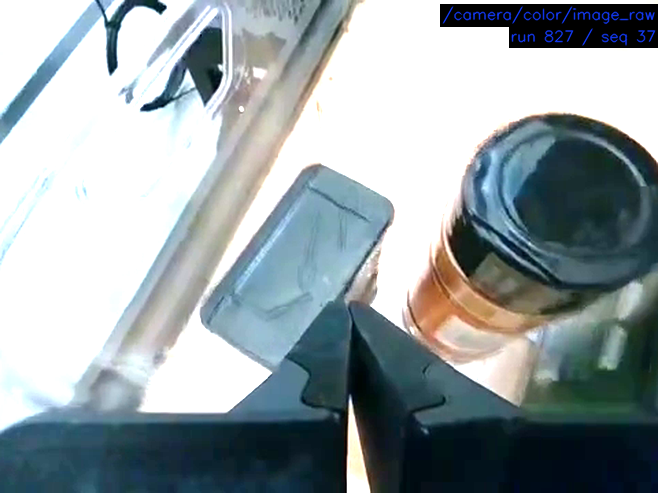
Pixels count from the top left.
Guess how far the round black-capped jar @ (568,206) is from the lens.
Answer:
roughly 0.09 m
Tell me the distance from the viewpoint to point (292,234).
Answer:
roughly 0.12 m
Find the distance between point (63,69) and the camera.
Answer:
roughly 1.36 m
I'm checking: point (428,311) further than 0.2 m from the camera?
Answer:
no
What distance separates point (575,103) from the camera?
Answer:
roughly 0.24 m
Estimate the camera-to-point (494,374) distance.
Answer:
roughly 0.19 m
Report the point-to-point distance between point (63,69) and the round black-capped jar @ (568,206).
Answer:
roughly 1.65 m
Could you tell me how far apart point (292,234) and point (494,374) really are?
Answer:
roughly 0.12 m
